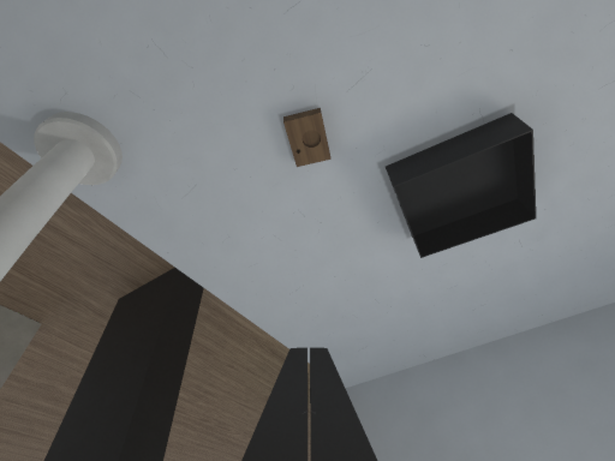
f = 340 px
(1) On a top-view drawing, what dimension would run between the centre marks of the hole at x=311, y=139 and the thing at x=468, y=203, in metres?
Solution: 0.222
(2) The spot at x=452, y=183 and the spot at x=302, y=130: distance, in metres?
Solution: 0.232
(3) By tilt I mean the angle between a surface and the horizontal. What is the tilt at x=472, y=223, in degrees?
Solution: 90
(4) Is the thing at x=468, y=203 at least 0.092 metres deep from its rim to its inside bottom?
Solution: No
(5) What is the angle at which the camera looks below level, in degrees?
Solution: 49
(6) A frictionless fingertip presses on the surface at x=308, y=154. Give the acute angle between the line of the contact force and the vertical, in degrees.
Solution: 1
